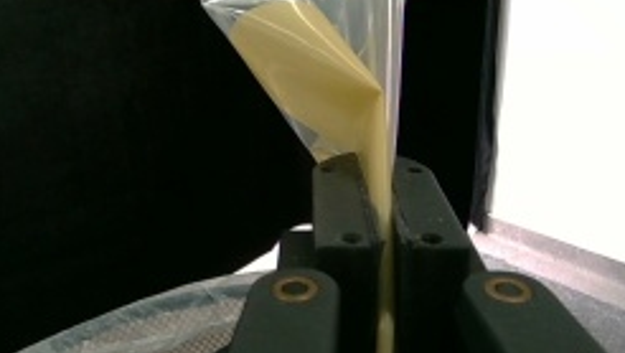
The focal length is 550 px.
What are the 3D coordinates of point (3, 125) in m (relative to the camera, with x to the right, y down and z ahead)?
(-0.607, -0.100, 1.089)

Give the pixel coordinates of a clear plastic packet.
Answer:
[316, 19]

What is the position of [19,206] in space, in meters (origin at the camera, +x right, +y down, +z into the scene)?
(-0.611, 0.064, 1.155)

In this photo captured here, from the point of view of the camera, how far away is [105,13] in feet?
3.711

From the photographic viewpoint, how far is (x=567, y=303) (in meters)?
1.693

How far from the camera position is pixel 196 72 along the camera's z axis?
130.5 centimetres

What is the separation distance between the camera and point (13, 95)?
1.082 metres

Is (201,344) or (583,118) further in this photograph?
(583,118)

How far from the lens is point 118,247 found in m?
1.325

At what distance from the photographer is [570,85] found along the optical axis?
1.640 metres

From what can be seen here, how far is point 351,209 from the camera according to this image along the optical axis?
89 millimetres

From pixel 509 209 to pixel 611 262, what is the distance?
14.11 inches

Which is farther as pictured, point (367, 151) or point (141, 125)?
point (141, 125)

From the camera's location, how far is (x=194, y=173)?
139.6 cm

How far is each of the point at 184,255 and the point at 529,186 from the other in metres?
1.148

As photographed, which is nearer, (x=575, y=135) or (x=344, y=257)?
(x=344, y=257)

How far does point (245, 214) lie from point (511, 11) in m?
1.019

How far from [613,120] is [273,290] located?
176.8 centimetres
